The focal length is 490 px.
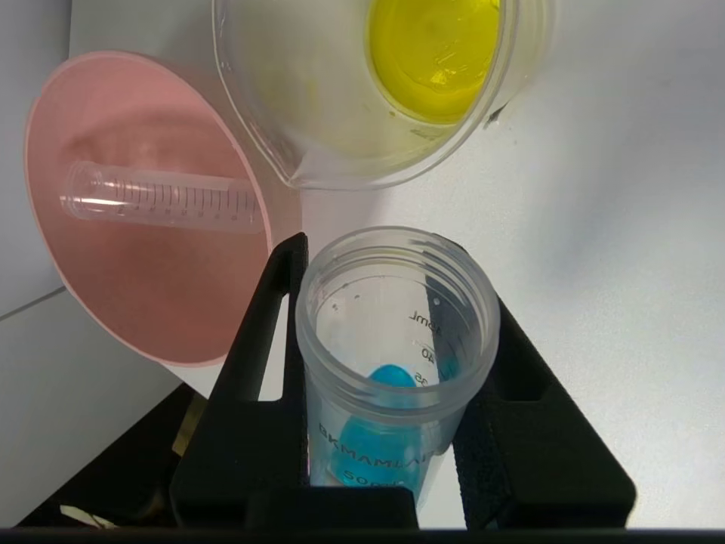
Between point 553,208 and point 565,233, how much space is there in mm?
13

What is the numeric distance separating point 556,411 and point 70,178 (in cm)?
25.4

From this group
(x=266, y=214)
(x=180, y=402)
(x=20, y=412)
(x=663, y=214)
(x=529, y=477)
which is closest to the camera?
(x=529, y=477)

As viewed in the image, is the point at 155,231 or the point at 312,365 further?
the point at 155,231

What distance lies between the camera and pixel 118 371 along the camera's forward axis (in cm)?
58.6

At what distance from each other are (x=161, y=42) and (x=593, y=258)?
0.806 ft

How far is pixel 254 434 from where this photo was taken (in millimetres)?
73

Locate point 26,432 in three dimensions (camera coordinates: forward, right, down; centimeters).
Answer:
(47.4, -34.6, 16.5)

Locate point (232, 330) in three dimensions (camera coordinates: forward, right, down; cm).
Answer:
(25.4, -6.9, 3.1)

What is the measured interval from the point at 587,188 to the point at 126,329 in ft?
0.772

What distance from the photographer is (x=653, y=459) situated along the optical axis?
248 millimetres

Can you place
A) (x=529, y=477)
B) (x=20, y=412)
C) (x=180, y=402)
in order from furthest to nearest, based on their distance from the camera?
(x=180, y=402), (x=20, y=412), (x=529, y=477)

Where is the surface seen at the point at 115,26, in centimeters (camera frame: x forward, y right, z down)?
(26.5, -14.0, -14.0)

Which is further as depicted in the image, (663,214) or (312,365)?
(663,214)

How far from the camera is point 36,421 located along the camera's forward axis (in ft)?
1.573

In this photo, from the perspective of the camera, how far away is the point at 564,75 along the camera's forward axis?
19.8cm

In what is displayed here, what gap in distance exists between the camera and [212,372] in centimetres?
35.6

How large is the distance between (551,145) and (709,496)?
185 mm

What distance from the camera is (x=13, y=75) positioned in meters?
0.263

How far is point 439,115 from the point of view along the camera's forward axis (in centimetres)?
21.8

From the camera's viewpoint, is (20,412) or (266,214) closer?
(266,214)

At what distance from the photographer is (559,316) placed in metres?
0.238

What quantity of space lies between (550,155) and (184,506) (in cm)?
19.7
